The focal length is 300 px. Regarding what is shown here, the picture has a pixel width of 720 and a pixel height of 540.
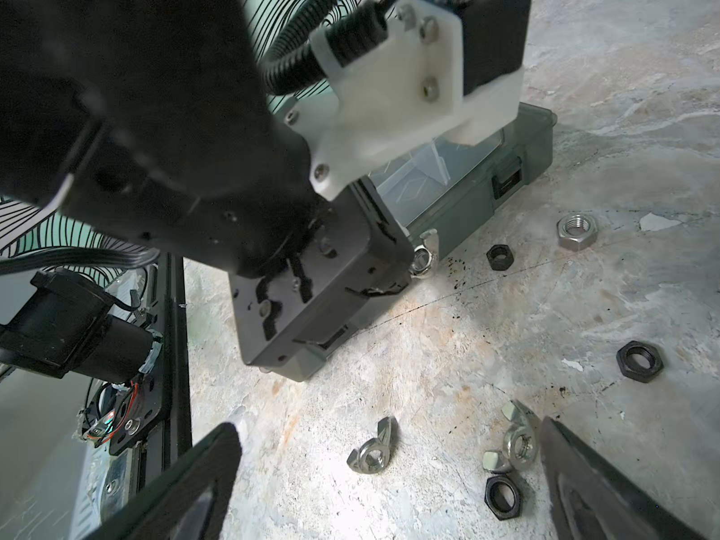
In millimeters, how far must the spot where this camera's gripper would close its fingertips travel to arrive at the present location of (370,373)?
151

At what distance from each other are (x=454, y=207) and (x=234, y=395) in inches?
10.34

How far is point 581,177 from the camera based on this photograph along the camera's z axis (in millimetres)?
237

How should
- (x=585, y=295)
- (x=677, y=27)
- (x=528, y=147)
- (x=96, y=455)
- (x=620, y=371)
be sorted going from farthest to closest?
(x=96, y=455) > (x=677, y=27) > (x=528, y=147) > (x=585, y=295) > (x=620, y=371)

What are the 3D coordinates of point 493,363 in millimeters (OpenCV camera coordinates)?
(91, 59, 199)

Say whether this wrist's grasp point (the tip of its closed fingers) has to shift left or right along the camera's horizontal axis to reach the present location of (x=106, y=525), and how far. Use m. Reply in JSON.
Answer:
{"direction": "left", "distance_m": 0.057}

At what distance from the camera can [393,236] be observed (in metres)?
0.101

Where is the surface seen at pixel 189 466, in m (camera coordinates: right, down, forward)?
(-0.042, 0.045, 0.080)

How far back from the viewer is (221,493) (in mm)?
92

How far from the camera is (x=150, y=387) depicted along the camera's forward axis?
36.6cm

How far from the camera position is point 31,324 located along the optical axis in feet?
0.968

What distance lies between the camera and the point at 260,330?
10.8 centimetres

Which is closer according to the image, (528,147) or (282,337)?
(282,337)

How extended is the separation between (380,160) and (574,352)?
6.64 inches

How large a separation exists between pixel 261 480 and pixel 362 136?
0.828ft

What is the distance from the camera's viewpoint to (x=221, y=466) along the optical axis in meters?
0.092

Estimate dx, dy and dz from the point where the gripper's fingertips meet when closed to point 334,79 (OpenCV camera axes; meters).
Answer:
(-0.015, -0.105, 0.001)

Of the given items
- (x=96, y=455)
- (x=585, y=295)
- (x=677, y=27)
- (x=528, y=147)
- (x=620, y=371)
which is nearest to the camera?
(x=620, y=371)

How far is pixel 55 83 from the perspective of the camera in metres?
0.061

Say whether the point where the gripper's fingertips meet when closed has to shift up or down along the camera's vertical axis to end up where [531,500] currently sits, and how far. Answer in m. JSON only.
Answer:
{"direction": "down", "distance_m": 0.065}

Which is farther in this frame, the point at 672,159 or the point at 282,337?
the point at 672,159

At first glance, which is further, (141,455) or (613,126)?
(141,455)

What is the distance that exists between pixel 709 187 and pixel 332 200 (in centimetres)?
25.9

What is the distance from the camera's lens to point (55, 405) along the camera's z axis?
0.469 m

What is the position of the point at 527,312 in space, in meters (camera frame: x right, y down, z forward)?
(0.118, 0.028, 0.205)

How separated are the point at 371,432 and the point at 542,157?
247mm

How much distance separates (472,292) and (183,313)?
1.287 ft
